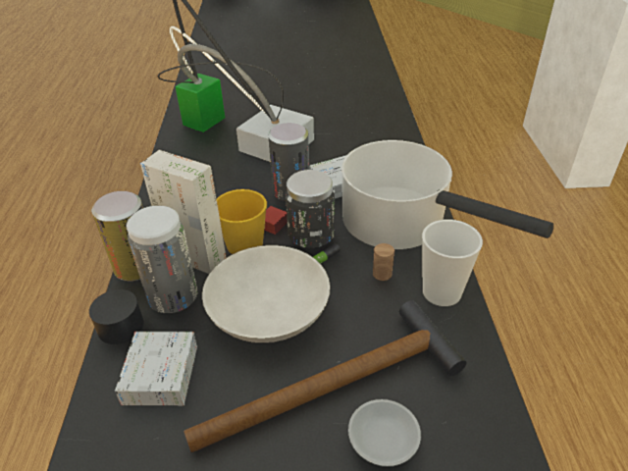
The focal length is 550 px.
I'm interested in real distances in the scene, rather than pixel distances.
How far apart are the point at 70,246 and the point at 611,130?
74.31 inches

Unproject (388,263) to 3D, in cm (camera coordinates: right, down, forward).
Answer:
(10.6, 4.0, 78.2)

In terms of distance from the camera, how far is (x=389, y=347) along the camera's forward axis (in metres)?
0.68

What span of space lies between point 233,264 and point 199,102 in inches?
17.78

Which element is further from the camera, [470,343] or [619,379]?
[619,379]

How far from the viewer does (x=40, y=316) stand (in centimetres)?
161.1

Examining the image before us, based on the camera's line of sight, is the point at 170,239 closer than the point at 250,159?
Yes

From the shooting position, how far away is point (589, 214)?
1.92 m

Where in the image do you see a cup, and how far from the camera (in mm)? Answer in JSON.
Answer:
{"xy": [241, 210], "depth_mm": 865}

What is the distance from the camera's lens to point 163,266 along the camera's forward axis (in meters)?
0.70

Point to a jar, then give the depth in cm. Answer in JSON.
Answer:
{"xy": [310, 208], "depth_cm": 80.1}

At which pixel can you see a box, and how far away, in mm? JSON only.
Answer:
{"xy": [157, 369], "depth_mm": 655}

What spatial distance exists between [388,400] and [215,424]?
19.6cm

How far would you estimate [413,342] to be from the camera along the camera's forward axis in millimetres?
685

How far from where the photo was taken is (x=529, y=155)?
2215 millimetres

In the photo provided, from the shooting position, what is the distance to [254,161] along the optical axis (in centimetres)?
105.3

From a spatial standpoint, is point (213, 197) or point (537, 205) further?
point (537, 205)

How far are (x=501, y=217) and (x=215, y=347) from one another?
41.9 centimetres

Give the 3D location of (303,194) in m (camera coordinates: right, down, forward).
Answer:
(-0.015, -0.059, 0.792)

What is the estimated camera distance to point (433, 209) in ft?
2.69
